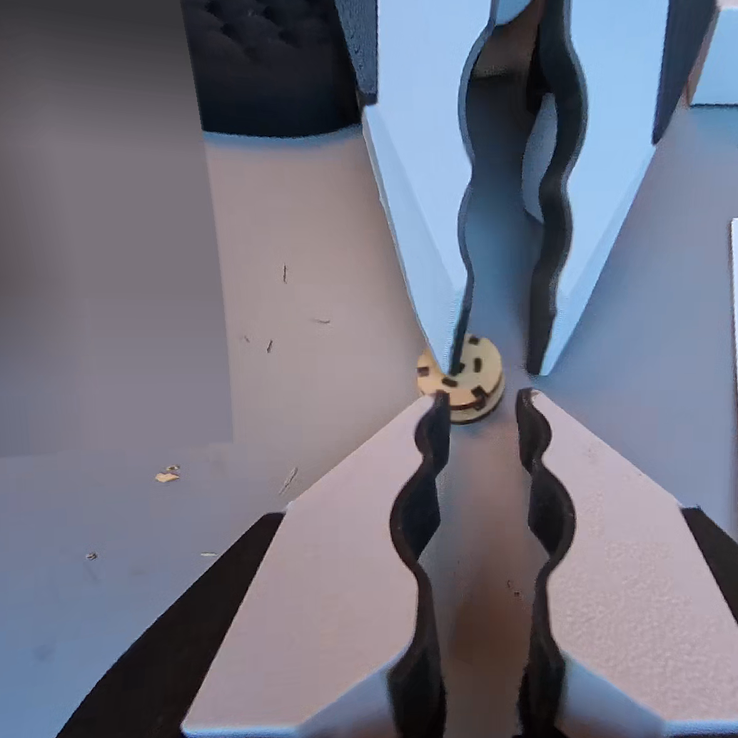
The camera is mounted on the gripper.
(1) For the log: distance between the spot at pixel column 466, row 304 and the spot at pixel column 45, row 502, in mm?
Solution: Approximately 132 mm
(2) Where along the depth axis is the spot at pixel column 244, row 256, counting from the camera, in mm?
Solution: Approximately 212 mm
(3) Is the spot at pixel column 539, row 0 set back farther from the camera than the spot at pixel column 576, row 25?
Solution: Yes
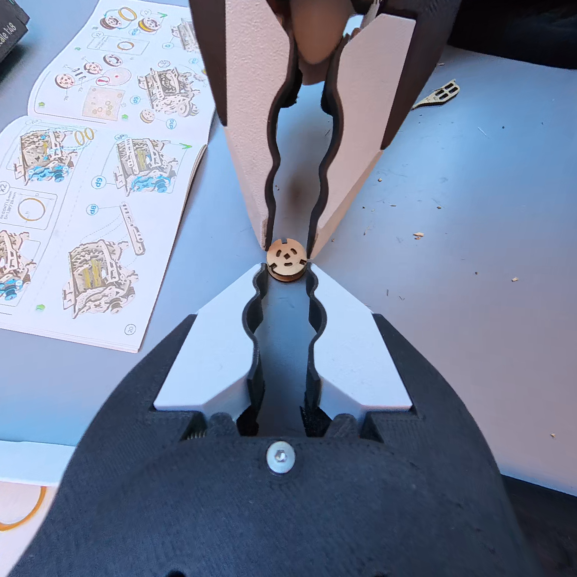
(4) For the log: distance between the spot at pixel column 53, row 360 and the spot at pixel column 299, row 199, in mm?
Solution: Approximately 178 mm
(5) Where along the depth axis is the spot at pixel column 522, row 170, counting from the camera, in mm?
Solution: Approximately 181 mm
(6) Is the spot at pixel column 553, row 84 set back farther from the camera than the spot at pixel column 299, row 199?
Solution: Yes
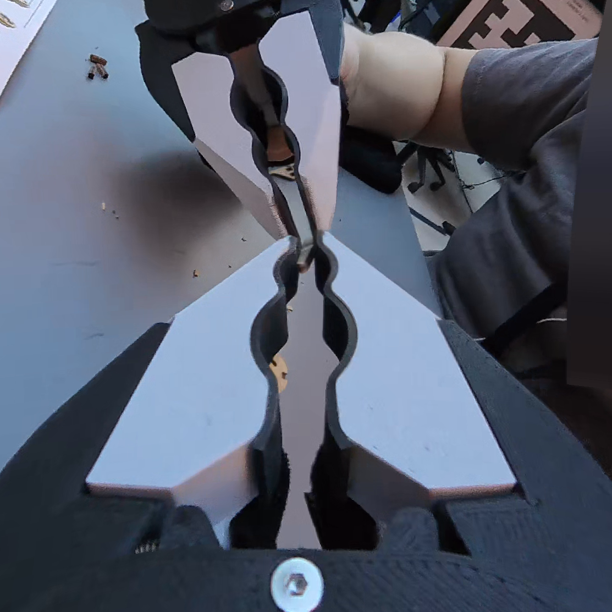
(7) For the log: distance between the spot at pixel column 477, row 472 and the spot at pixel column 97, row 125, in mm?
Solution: Approximately 243 mm
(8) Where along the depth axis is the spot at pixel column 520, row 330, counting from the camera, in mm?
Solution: Approximately 326 mm
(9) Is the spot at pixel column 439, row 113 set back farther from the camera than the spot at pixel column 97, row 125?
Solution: Yes
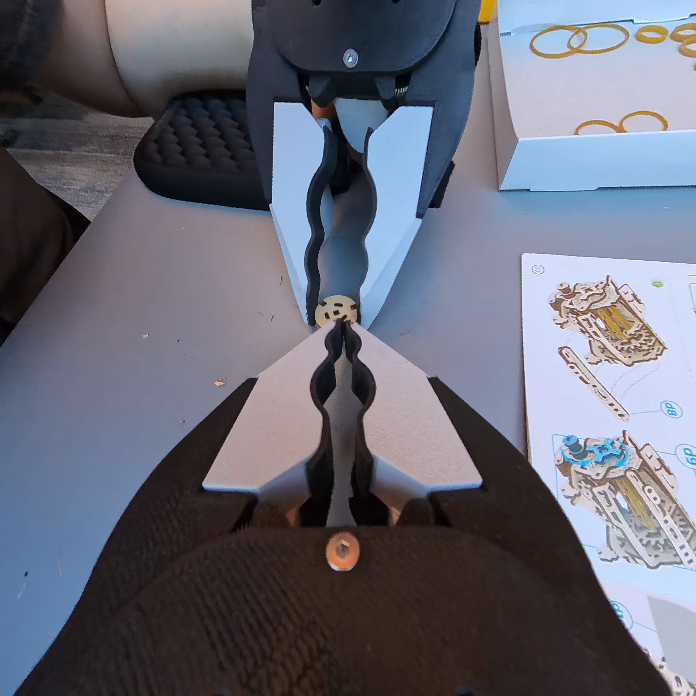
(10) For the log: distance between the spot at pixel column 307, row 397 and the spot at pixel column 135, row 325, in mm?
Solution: Approximately 166 mm
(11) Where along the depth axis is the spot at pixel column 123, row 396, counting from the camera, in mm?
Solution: Approximately 173 mm
